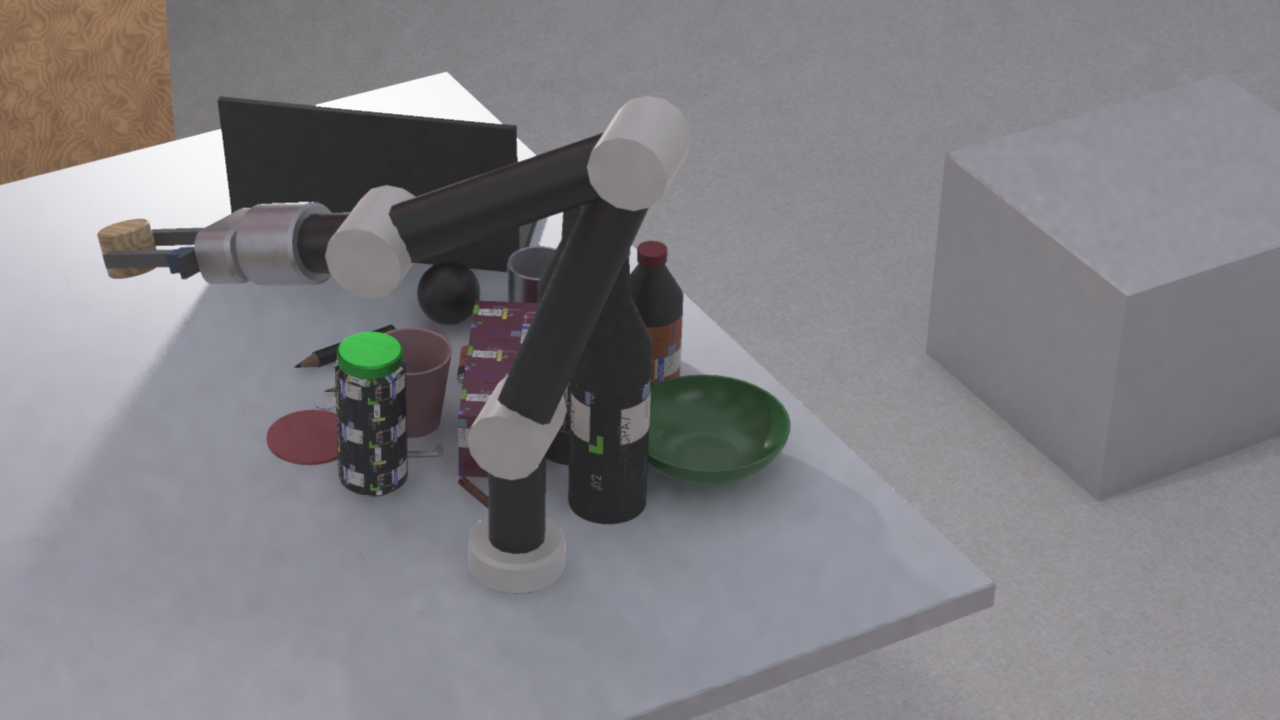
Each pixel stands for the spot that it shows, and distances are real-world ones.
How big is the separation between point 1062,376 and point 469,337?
4.934 feet

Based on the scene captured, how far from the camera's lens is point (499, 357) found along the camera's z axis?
9.757ft

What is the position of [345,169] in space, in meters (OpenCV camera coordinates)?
(-0.311, -0.201, 3.167)

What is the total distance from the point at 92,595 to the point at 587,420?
0.485m

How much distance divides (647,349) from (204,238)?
428 mm

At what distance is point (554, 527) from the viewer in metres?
2.812

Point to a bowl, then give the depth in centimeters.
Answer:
[714,429], 300.1 centimeters

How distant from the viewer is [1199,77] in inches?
216.40

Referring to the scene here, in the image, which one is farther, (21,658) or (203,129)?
(203,129)

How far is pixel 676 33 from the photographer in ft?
18.307

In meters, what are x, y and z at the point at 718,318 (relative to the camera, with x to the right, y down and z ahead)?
(0.125, -0.066, 4.793)

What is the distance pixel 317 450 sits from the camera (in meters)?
2.954

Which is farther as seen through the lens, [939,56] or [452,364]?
[939,56]

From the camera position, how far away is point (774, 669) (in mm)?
2715

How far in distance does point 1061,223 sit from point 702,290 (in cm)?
72.1

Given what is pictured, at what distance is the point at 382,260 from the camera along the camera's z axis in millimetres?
2549

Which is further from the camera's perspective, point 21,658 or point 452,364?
point 452,364

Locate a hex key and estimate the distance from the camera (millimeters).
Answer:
(427,453), 2954 millimeters

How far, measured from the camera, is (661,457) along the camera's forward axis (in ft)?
9.709
